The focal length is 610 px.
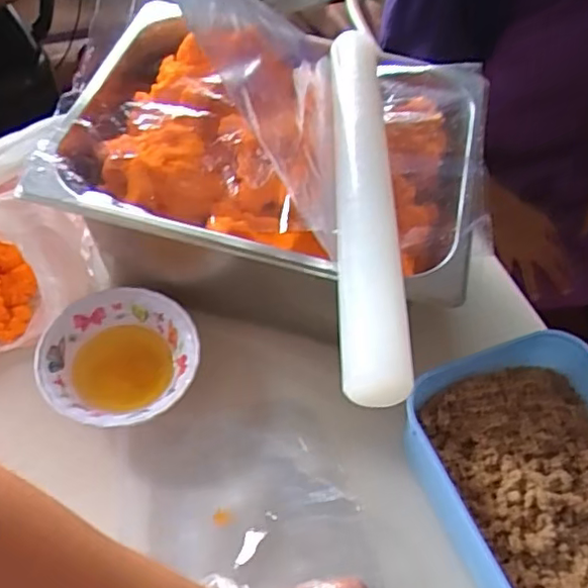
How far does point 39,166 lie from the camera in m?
0.447

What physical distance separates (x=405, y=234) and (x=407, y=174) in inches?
2.60

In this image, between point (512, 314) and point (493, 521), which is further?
point (512, 314)

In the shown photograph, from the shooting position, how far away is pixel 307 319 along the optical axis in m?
0.532

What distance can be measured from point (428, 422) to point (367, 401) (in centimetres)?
14.4

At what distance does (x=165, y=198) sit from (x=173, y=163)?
0.028 m

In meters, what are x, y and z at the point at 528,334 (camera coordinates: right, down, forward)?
(0.183, 0.032, 0.478)

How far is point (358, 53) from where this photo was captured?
0.527 metres

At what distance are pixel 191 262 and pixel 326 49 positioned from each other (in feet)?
0.753

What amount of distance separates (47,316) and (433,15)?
587mm

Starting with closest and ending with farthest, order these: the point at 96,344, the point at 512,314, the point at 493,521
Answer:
1. the point at 493,521
2. the point at 512,314
3. the point at 96,344

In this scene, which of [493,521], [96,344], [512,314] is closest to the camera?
[493,521]

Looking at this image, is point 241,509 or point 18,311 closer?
point 241,509

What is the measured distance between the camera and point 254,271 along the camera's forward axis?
0.508 meters

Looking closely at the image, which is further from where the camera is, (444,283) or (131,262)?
(131,262)

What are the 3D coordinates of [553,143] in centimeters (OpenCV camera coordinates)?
(36.2, -21.0, 85.9)

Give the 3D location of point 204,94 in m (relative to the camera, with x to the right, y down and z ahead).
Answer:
(-0.071, -0.159, 0.490)

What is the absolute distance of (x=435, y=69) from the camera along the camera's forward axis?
536mm

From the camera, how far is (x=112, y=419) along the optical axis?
0.456 metres

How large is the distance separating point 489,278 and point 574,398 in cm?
13.7

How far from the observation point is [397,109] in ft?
1.719

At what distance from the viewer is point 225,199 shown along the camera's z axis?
1.518ft

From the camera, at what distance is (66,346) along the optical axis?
1.617 ft
